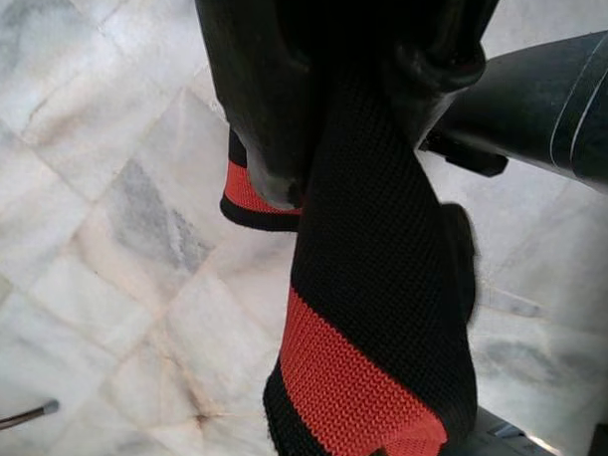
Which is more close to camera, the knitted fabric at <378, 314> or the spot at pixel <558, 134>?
knitted fabric at <378, 314>
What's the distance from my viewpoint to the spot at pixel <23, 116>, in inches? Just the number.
31.1
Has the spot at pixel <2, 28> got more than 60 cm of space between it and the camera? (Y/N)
Y
